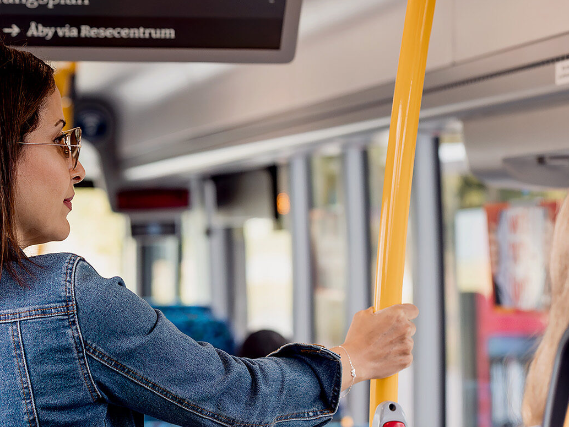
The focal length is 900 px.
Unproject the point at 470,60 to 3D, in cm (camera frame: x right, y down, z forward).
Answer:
(65, -54, 329)

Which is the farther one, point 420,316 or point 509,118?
point 420,316

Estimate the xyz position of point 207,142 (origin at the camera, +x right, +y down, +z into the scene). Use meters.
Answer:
(-0.48, -0.45, 5.67)

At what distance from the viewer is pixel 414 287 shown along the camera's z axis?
4577 millimetres

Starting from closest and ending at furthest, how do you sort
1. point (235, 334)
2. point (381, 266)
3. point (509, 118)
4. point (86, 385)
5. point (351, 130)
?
point (86, 385) < point (381, 266) < point (509, 118) < point (351, 130) < point (235, 334)

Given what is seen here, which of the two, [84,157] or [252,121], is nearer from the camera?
[252,121]

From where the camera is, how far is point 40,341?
1.21 meters

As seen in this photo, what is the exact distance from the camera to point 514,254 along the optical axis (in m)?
4.38

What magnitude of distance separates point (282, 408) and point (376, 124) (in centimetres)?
273

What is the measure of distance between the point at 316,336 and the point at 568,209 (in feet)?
16.0

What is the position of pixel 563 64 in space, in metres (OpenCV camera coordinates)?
(0.83, -0.45, 2.81)

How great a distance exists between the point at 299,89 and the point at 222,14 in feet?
7.00

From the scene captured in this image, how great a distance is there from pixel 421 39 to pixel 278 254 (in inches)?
199

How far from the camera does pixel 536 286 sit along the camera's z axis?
14.4 feet

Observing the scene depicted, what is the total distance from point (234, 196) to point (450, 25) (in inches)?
144

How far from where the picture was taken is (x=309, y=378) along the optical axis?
4.52 feet

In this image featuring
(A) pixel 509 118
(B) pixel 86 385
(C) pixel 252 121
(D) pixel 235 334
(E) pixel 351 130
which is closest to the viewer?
(B) pixel 86 385

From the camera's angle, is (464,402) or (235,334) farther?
(235,334)

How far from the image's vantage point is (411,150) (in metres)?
1.63

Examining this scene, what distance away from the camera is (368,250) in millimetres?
5238

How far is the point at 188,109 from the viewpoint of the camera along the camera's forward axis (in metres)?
6.11

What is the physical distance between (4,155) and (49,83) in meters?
0.16

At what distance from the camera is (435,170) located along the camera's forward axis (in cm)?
447
